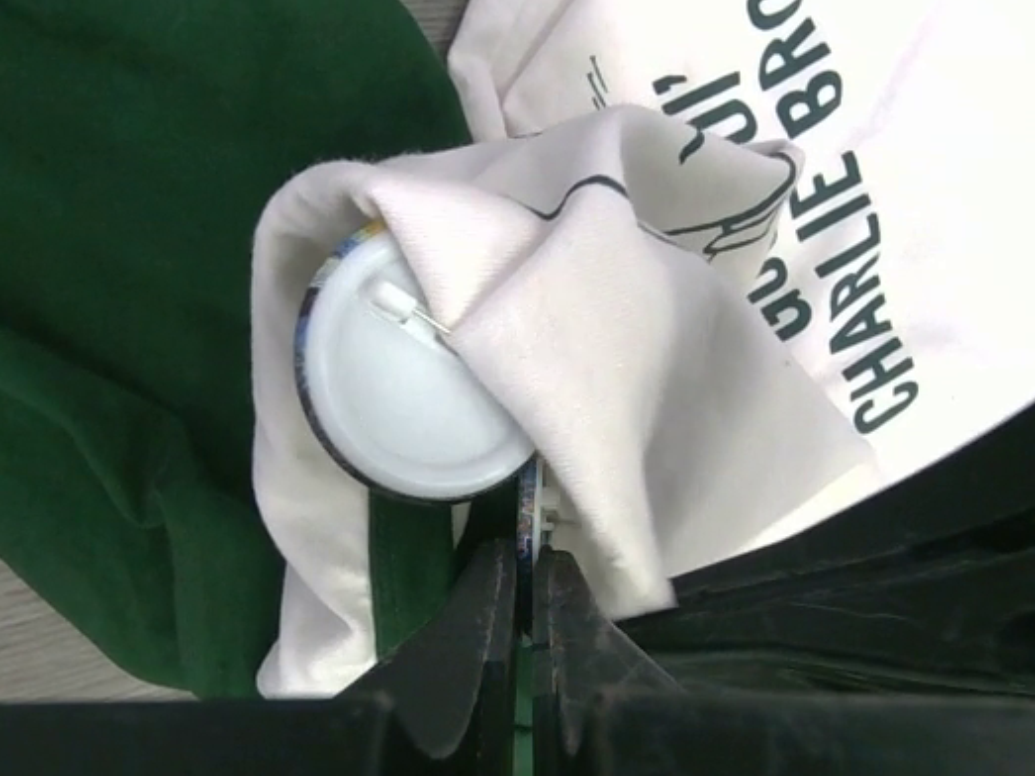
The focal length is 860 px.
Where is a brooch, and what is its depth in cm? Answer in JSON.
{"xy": [398, 390], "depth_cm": 12.2}
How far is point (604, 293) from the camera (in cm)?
13.0
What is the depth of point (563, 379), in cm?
12.6
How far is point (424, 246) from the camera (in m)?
0.120
